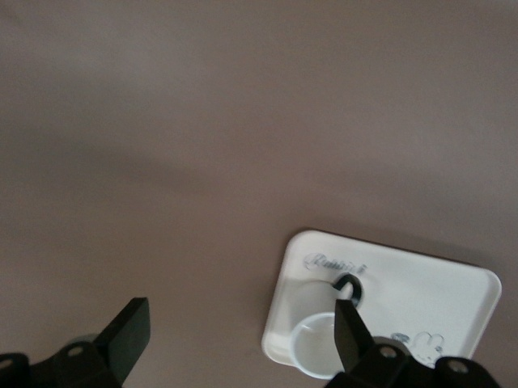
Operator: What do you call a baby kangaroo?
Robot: A joey
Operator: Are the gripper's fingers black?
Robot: Yes, they are
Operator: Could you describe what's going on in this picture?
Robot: A white mug with a dark handle sits on a white rectangular tray decorated with a small cartoon drawing and some lettering. The tray rests on a plain brownish surface that is otherwise empty. Two black gripper fingers reach in from the bottom, spread apart, with the right one overlapping the view of the mug and tray.
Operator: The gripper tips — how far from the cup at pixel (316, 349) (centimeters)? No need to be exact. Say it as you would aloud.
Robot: twenty-nine centimetres
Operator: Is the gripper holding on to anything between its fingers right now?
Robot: No, nothing between them
